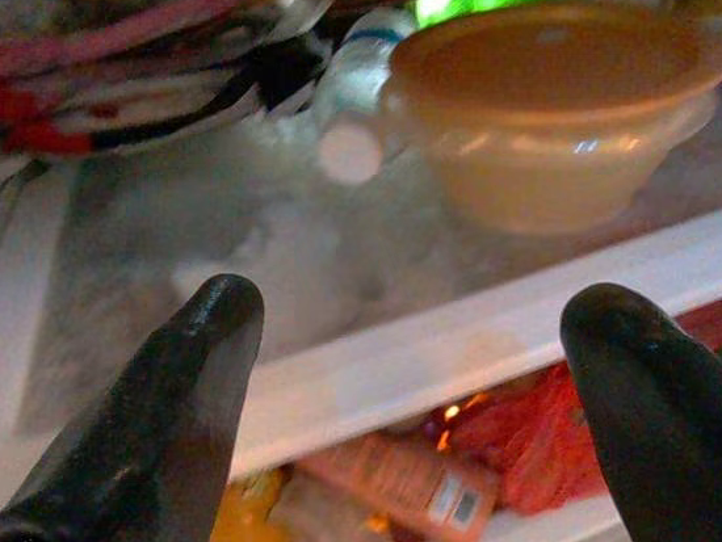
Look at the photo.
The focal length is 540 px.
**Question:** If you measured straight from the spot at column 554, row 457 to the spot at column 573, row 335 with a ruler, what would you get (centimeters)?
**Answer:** roughly 21.4 cm

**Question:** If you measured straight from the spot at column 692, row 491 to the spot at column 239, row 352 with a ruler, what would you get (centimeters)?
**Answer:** roughly 6.8 cm

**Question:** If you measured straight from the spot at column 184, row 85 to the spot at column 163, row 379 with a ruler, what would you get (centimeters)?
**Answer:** roughly 27.9 cm

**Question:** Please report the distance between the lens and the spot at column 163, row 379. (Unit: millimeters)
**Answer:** roughly 67 mm

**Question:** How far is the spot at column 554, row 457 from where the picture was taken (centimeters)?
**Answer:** roughly 28.0 cm

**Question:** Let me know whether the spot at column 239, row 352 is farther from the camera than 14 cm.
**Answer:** no

